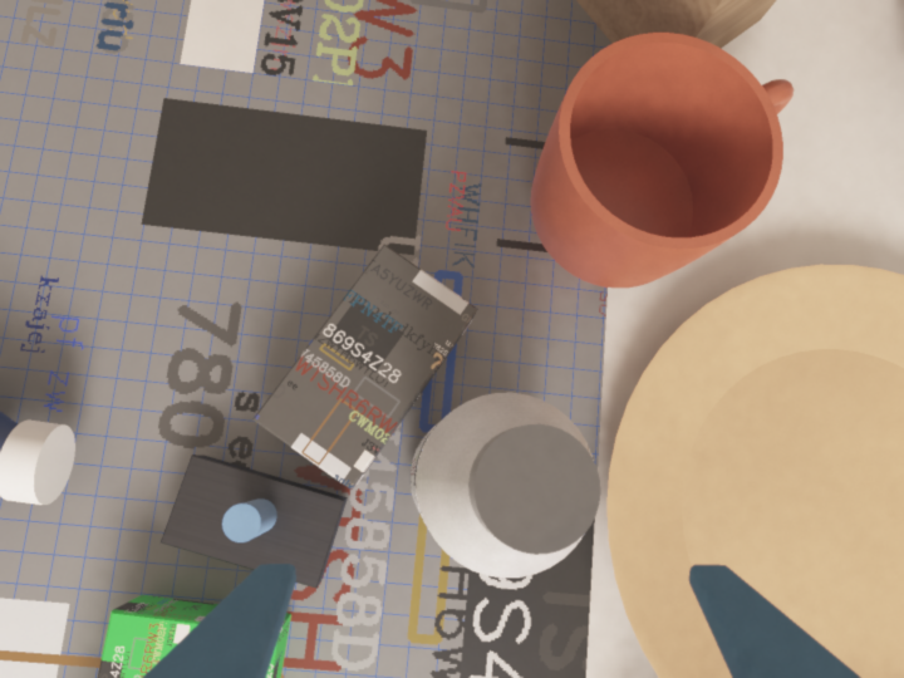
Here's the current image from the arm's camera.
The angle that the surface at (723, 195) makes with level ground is 88°.
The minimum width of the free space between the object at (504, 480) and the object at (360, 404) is 0.012 m.
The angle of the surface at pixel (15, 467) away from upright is 82°.
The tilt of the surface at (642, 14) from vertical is 0°.
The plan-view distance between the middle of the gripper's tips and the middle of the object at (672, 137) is 0.163 m.
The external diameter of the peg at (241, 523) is 0.013 m.
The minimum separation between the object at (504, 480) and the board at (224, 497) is 0.027 m.
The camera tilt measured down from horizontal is 79°.
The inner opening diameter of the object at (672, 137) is 0.078 m.
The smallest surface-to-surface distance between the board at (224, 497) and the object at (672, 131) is 0.139 m.
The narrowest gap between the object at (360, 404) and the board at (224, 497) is 0.006 m.
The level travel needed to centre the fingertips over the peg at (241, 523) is 0.070 m.
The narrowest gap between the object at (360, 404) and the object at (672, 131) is 0.049 m.
